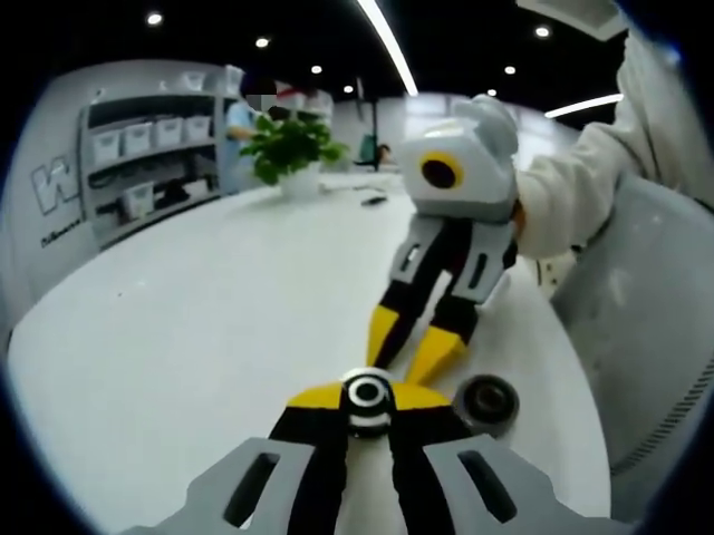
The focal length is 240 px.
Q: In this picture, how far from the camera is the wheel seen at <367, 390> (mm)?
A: 121
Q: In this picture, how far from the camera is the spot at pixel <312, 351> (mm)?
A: 174
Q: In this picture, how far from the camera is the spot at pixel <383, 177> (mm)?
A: 1324
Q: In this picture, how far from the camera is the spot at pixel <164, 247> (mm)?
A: 410
